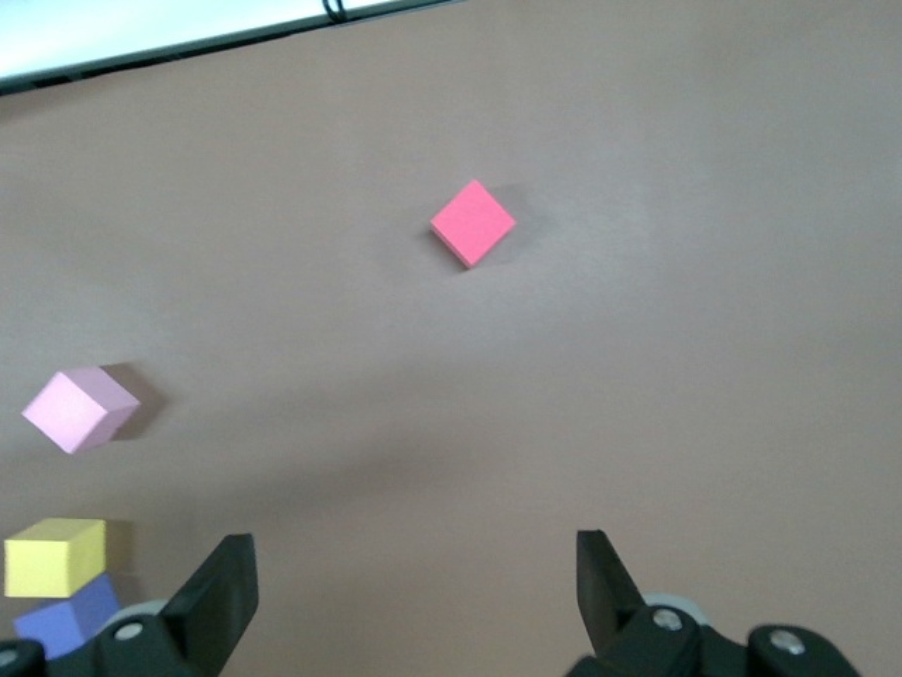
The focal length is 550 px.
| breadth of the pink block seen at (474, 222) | 6.3 centimeters |
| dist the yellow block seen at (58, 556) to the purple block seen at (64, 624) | 7.0 centimeters |
